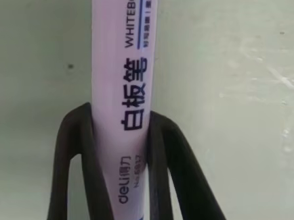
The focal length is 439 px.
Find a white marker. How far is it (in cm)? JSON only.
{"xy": [123, 25], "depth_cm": 11.4}
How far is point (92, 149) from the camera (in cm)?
12.5
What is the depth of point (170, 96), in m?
0.147
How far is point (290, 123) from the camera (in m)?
0.149
